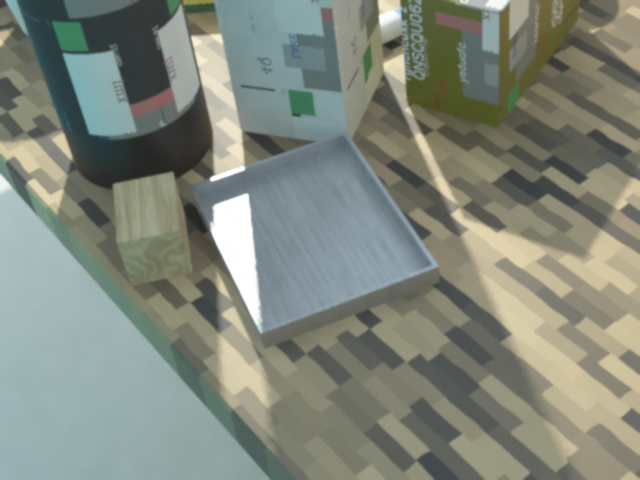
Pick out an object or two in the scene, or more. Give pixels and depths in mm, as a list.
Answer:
- tray (311, 238): 602 mm

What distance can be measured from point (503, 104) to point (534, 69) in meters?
0.045

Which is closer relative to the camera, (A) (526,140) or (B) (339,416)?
(B) (339,416)

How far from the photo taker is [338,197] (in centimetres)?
62.2

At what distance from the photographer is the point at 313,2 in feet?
1.933

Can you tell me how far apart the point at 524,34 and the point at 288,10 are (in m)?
0.144

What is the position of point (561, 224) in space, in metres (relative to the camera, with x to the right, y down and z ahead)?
(0.131, -0.008, 0.593)

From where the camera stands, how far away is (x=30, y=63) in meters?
0.756

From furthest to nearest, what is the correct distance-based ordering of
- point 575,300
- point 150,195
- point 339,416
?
1. point 150,195
2. point 575,300
3. point 339,416

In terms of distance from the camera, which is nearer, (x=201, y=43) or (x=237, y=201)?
(x=237, y=201)

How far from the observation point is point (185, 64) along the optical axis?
0.620 meters

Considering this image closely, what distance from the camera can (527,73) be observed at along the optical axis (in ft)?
2.190

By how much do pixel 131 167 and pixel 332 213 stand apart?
122 millimetres

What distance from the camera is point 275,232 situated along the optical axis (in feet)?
1.995

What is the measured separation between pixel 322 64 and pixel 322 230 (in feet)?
0.311

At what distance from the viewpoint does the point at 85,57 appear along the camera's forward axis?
58.2cm

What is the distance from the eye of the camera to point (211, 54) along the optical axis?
0.740 meters

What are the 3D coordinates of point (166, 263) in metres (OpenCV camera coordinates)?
(-0.083, 0.013, 0.589)
